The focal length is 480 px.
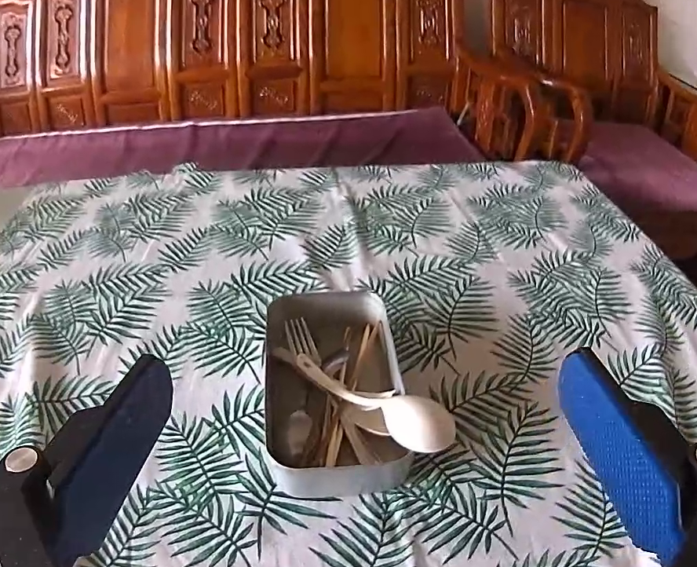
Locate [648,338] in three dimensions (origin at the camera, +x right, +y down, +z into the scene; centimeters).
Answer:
(37.4, 8.1, 52.2)

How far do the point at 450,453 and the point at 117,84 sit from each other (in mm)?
1426

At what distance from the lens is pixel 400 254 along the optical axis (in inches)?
25.96

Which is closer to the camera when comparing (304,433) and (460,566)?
(460,566)

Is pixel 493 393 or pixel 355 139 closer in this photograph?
pixel 493 393

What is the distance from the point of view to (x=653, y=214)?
104.9 cm

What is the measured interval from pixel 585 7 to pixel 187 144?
137.4cm

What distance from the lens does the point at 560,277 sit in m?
0.622

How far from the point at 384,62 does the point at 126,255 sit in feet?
3.439

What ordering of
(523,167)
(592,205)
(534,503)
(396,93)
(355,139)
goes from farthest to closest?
(396,93), (355,139), (523,167), (592,205), (534,503)

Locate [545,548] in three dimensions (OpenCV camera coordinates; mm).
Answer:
(160, 228, 338)

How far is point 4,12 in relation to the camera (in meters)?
1.130

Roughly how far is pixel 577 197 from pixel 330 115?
0.853m

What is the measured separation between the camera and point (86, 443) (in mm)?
83

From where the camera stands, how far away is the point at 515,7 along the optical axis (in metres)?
1.310

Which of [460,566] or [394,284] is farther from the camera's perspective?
[394,284]

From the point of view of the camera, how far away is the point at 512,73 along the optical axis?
104.8 cm

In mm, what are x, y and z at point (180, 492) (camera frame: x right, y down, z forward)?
(-146, 185, 378)

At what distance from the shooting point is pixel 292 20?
127.9 centimetres

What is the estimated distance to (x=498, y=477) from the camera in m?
0.398

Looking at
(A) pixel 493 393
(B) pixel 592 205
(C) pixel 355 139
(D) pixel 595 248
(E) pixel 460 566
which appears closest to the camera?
(E) pixel 460 566

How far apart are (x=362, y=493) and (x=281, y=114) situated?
4.094ft

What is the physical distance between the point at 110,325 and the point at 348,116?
104.1 cm
